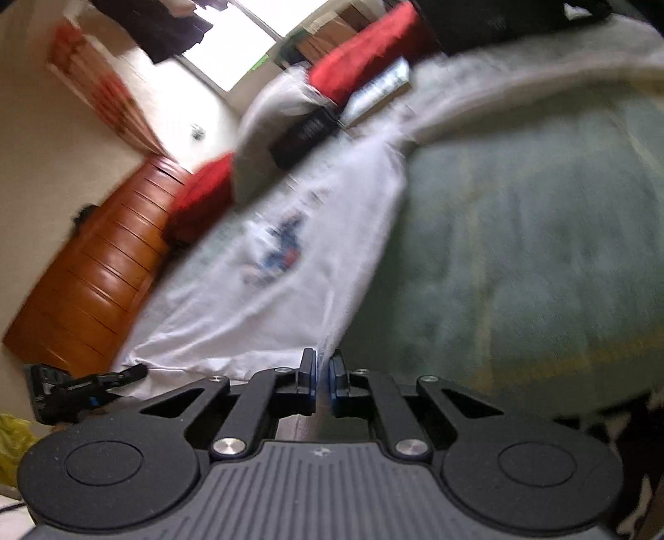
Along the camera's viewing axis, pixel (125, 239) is 1374 millimeters out.
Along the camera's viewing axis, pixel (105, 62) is 1208 millimeters out.
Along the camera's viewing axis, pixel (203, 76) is 2285 millimeters out.
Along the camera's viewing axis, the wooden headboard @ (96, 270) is 1212 millimeters out.
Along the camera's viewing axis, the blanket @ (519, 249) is 156 millimeters out.
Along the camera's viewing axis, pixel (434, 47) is 587 millimeters out.
